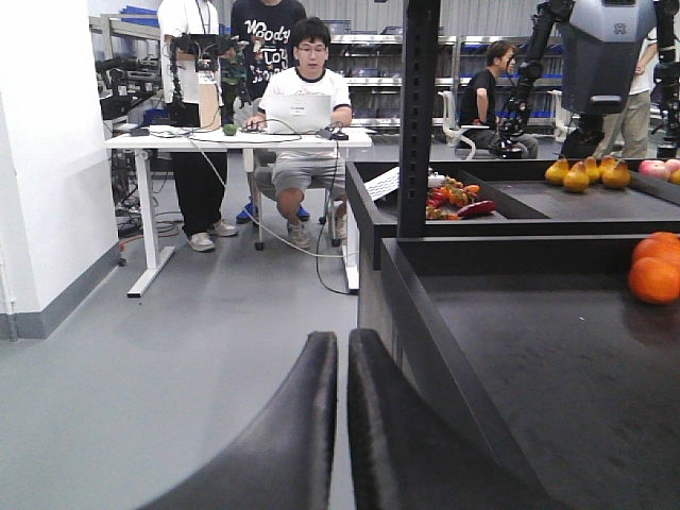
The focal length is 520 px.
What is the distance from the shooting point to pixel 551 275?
38.08 inches

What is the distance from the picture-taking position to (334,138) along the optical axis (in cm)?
244.7

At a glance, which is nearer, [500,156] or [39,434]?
[39,434]

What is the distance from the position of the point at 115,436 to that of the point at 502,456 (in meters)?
1.446

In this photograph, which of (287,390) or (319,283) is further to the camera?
(319,283)

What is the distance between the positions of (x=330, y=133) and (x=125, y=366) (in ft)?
4.343

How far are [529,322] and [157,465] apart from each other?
1144 millimetres

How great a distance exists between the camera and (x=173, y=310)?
2.349 metres

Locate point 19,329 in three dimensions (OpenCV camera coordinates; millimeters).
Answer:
(-1264, 367, 2124)

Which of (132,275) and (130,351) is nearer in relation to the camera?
(130,351)

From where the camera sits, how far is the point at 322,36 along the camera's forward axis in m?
2.636

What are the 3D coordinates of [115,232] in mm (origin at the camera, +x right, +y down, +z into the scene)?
(-1198, -32, 2868)

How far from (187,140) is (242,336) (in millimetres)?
923

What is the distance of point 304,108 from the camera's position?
2568 millimetres

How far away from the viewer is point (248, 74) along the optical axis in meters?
2.957

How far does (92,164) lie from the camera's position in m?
2.578

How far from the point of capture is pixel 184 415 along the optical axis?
1660mm
